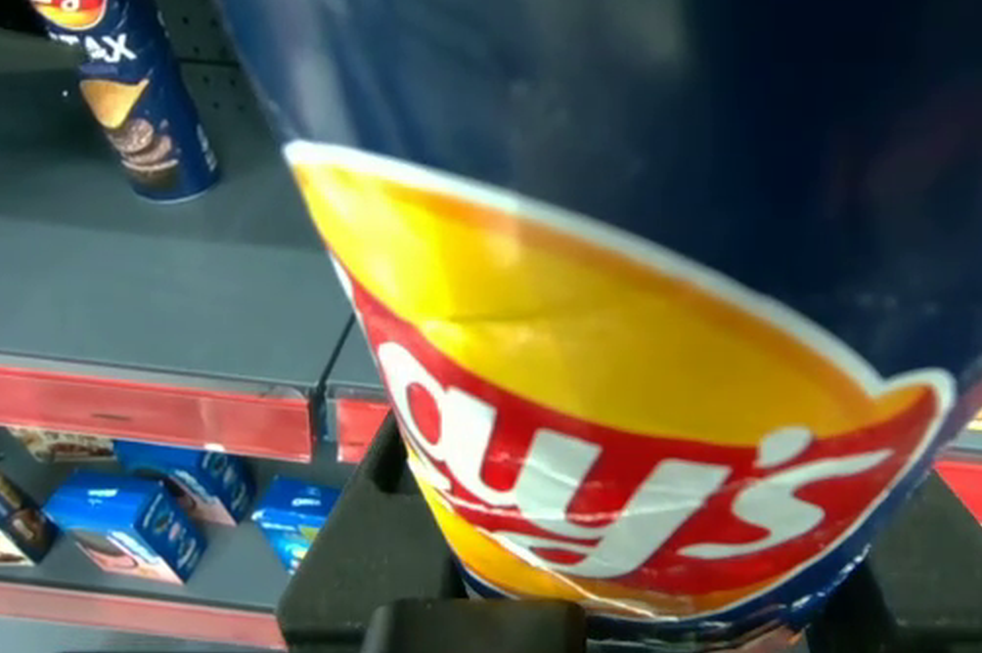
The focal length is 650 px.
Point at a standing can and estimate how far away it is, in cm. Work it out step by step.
Position in the image: (124, 67)
Edges: (83, 95), (170, 46)
Span in the image = sqrt((170 - 83)^2 + (95 - 46)^2) = 100 px
Actual span ≈ 6.9 cm
Depth = focal length * actual span / span in the image = 650 * 6.9 / 100 = 44.9 cm
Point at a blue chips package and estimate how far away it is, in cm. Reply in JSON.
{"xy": [642, 360], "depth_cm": 4.7}
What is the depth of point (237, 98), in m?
0.56
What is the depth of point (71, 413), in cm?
39.0
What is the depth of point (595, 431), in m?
0.05
